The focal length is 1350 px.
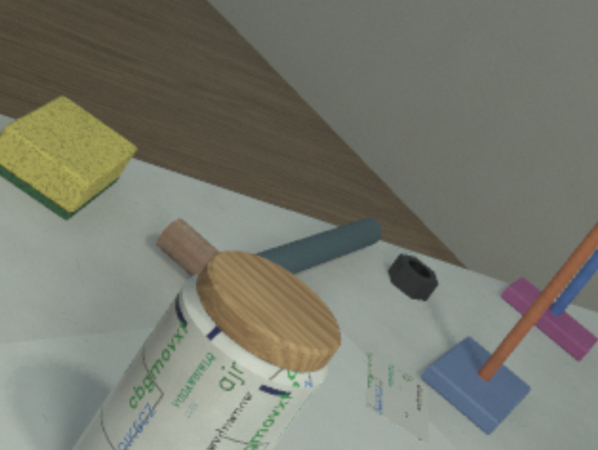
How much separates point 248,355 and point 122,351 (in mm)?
219

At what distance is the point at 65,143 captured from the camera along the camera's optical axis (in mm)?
955

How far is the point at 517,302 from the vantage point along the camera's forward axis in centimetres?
131.1

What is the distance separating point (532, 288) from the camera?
4.419ft

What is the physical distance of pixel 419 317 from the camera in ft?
3.798

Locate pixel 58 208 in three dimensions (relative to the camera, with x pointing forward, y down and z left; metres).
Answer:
(0.935, -0.011, 0.163)

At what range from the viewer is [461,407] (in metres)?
1.043

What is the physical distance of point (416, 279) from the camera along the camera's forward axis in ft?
3.854

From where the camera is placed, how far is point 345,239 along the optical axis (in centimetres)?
113.3

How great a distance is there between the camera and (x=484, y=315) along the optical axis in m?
1.252

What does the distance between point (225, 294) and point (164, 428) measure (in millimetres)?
73

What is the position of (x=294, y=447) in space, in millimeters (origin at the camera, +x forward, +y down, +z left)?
(857, 141, 3)
